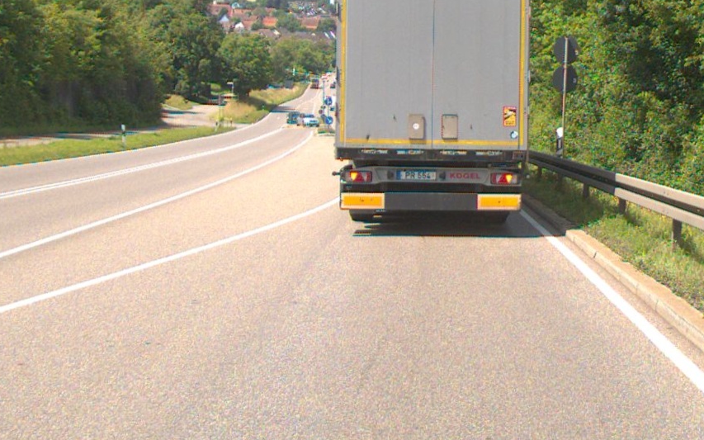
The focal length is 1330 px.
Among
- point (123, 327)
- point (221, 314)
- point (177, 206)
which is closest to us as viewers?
point (123, 327)

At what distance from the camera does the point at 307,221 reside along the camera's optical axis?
19.7 m

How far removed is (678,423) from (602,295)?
490cm

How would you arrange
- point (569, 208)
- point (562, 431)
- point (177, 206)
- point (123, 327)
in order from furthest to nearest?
1. point (177, 206)
2. point (569, 208)
3. point (123, 327)
4. point (562, 431)

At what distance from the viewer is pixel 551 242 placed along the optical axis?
1691 cm

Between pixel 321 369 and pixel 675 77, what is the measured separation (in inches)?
868

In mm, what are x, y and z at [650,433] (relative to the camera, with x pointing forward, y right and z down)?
(6642, 1493, 1020)

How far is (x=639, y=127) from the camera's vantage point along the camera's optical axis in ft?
99.2

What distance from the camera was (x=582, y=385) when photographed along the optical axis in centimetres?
785

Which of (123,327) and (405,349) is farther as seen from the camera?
(123,327)

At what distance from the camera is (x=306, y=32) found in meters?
17.1

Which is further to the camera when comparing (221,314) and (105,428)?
(221,314)

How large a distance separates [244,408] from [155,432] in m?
0.69

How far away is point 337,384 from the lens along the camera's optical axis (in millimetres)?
7875

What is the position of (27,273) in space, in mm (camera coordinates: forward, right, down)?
(13291, -3114, 478)

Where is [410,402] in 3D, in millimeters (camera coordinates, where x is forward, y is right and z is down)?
(7391, 327, 950)

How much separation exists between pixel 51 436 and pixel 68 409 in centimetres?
54

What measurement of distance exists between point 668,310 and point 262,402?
436cm

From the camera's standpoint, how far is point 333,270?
13.7 metres

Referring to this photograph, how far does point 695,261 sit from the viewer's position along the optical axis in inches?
529

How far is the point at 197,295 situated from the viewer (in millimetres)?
11725

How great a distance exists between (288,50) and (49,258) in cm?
428

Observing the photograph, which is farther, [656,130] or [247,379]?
[656,130]
